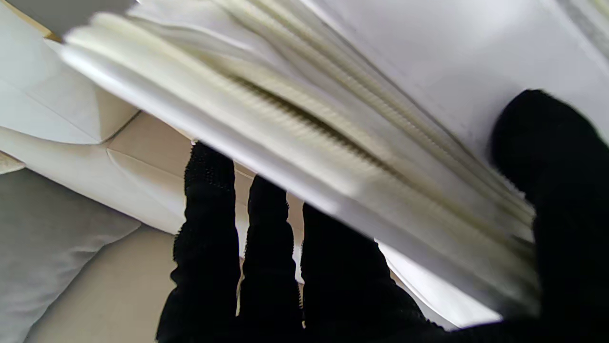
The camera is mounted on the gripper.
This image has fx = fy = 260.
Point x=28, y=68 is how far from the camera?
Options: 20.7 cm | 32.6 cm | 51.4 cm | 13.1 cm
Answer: 32.6 cm
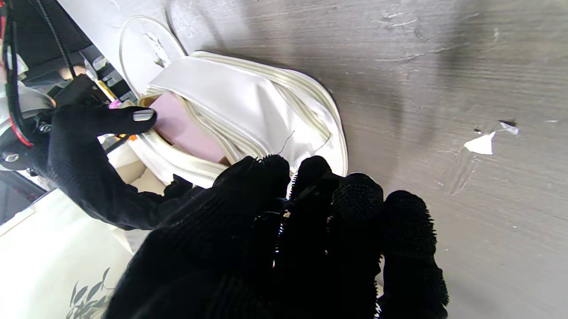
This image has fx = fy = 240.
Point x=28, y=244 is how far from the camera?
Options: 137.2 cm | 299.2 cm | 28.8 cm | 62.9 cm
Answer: 62.9 cm
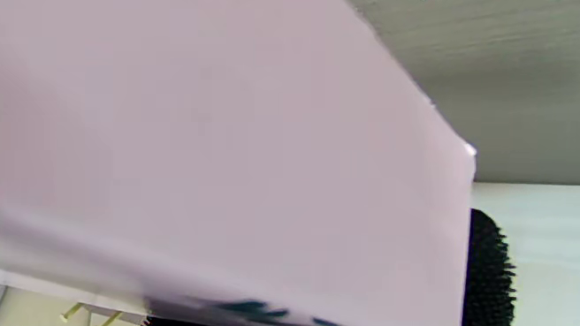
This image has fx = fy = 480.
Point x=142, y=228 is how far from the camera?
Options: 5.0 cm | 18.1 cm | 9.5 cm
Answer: 5.0 cm
